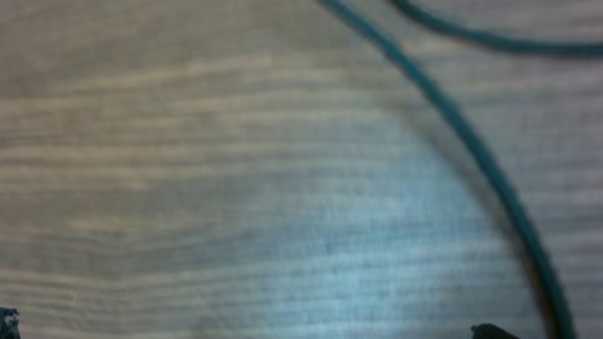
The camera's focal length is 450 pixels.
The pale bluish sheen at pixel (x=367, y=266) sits 14.7 centimeters from the camera.
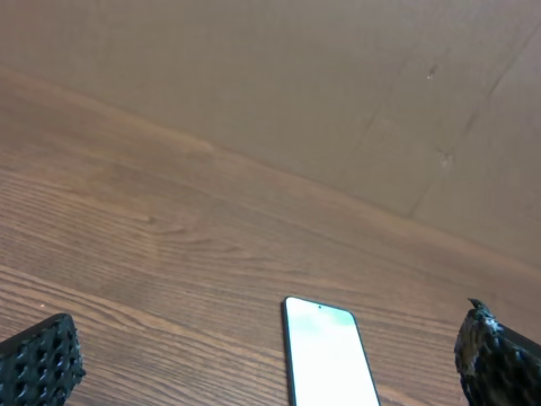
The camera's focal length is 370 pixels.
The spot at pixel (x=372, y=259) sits 49.4 centimeters from the camera.
